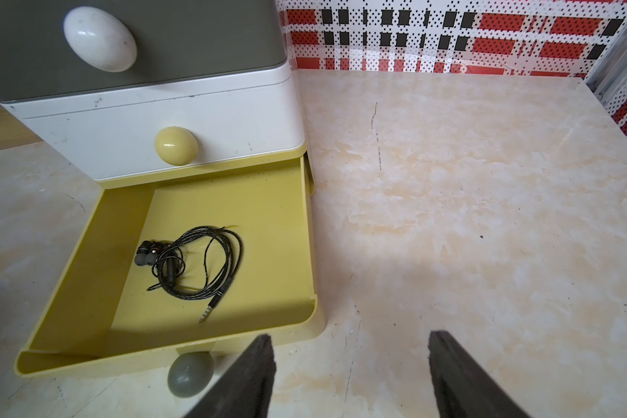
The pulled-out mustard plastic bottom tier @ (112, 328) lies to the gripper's left.
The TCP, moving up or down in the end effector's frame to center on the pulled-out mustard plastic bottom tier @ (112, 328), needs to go 4in down.
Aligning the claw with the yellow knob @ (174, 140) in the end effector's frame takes 5in to the left and 2in up.
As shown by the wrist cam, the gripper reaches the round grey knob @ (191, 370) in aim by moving down.
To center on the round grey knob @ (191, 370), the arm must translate left.
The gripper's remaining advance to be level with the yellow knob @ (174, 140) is 5in.
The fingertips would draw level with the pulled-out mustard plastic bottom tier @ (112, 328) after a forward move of 4in.
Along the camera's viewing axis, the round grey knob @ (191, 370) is 7in out.
